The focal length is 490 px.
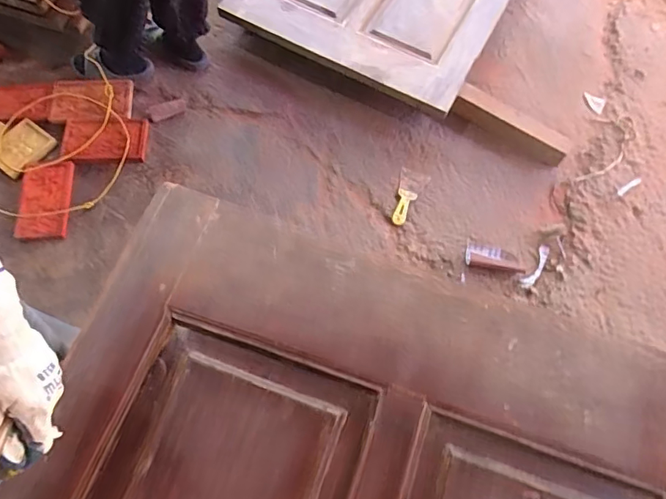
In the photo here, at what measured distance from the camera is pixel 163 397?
2.001 feet

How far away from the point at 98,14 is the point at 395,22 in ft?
2.972

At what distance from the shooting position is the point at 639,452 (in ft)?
1.930

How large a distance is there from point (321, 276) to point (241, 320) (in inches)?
4.69

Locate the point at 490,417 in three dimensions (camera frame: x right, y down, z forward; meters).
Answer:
(0.191, 0.204, 0.601)

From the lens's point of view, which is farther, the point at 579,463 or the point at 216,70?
the point at 216,70

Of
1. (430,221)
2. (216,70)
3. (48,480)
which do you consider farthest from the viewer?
(216,70)

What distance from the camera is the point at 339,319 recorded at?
639 millimetres

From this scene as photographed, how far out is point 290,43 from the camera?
1.597 metres

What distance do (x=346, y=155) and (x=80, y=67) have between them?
993 millimetres

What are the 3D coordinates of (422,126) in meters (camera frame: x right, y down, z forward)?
(0.288, -0.396, 1.595)

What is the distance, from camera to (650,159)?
5.166ft

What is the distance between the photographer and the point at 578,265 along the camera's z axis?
143.8 centimetres

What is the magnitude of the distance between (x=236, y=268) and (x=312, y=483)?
28.1 cm

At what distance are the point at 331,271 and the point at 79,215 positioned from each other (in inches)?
43.11

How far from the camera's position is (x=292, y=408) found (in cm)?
60.2

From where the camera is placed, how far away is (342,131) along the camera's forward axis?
1.613m

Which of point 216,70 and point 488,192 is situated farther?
point 216,70

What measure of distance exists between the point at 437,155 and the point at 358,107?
300 millimetres

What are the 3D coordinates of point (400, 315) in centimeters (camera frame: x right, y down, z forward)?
(8.7, 8.6, 64.0)

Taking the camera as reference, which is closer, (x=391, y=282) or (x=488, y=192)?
(x=391, y=282)

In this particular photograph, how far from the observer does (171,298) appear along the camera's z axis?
63.9 centimetres

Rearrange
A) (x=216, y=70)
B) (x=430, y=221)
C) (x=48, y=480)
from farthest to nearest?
(x=216, y=70) → (x=430, y=221) → (x=48, y=480)
